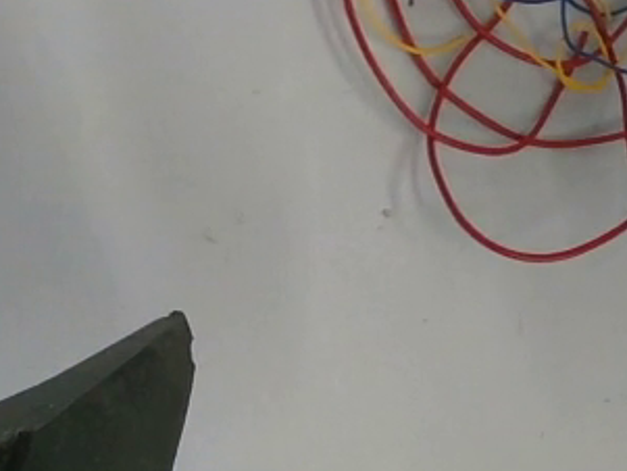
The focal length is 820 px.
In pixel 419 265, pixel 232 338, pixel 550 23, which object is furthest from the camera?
pixel 550 23

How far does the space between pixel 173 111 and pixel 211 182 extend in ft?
0.088

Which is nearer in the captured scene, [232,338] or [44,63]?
[44,63]

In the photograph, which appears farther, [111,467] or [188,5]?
[188,5]

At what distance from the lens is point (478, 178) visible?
33.3 centimetres

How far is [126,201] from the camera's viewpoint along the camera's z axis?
27.9 cm

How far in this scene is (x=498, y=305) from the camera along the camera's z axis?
1.109ft

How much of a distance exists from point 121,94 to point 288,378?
0.115 metres

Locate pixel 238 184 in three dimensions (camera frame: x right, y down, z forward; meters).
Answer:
(-0.026, -0.018, 0.293)

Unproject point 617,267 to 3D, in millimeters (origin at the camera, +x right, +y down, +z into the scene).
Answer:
(141, 15, 364)

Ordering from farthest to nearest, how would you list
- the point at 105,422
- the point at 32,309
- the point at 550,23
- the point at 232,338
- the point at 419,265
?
the point at 550,23 > the point at 419,265 > the point at 232,338 > the point at 32,309 > the point at 105,422

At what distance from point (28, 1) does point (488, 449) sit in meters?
0.241

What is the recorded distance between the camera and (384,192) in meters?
0.316

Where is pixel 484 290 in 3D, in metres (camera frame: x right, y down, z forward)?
(0.072, 0.023, 0.335)

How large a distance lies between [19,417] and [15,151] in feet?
0.584

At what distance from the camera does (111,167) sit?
0.910 ft

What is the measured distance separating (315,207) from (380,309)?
48 mm

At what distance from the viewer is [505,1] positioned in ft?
1.101

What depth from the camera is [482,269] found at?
1.098ft

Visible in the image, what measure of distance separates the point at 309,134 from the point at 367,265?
5.5 centimetres

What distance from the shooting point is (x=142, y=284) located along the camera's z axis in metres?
0.282

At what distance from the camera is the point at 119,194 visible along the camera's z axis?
0.913ft
